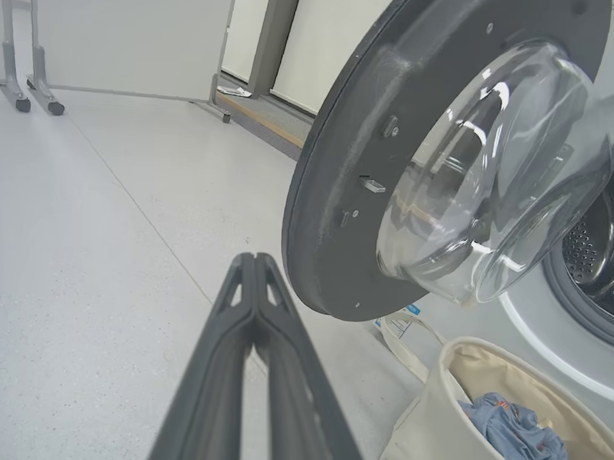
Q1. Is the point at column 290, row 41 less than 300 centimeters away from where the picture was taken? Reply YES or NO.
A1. YES

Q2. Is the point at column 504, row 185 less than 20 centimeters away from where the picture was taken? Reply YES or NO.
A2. NO

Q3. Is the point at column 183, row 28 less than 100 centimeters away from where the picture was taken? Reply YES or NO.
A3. NO

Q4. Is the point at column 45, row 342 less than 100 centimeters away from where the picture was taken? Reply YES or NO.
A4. YES

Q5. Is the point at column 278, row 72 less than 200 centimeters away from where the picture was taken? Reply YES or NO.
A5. NO

